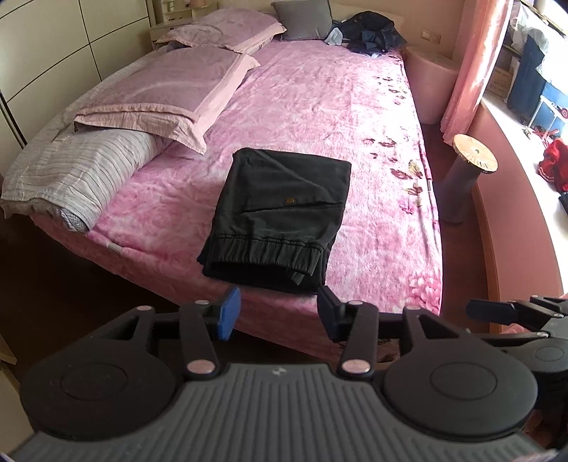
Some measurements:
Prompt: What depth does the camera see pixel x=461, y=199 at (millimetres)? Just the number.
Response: 1167

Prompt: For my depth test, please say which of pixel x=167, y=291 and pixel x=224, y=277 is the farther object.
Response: pixel x=167, y=291

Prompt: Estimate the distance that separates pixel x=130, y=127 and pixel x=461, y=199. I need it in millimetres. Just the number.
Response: 1500

